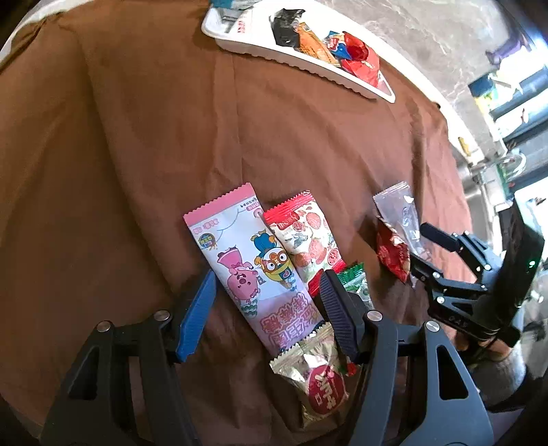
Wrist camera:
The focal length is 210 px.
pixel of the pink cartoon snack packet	(246, 260)
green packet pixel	(356, 281)
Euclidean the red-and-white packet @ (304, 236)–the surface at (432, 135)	0.49 metres
